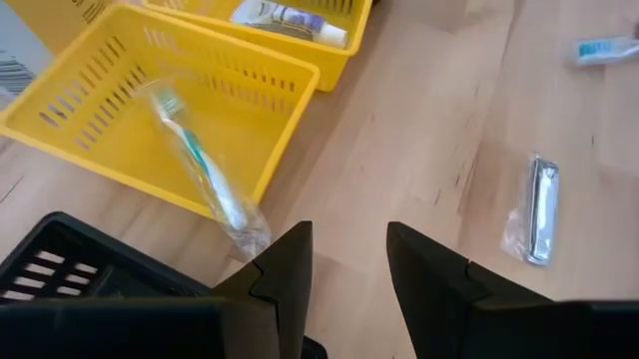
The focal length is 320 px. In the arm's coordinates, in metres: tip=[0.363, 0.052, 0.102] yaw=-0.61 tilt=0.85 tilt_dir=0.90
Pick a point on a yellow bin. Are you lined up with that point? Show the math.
Yellow bin: at (70, 120)
Going straight down, the gripper lands at: (327, 293)
Gap right in the image ~ -0.170 m
Gap up in the image ~ 0.100 m
Image right, in the arm's axes = (cos(yaw), sin(yaw)) = (cos(-0.61), sin(-0.61)) = (0.820, -0.573)
Image up, in the arm's axes = (-sin(yaw), cos(yaw)) = (0.573, 0.820)
Move = gap right * image right + gap up * image up = -0.170 * (0.820, -0.573) + 0.100 * (0.573, 0.820) = (-0.082, 0.179) m
Target = tip + move = (0.363, 0.052) + (-0.082, 0.179) = (0.281, 0.231) m
Distance to move = sqrt((-0.082)**2 + 0.179**2) = 0.197 m
Lined up (within 0.02 m)? 0.197 >= 0.02, so no
